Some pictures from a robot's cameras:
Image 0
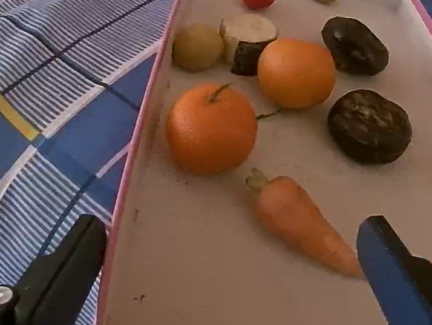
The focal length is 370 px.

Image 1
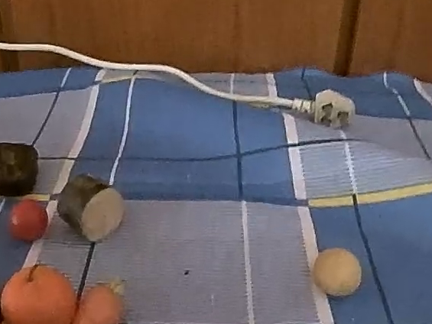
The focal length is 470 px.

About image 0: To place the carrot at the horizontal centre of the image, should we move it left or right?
left

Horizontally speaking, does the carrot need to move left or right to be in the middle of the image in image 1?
right

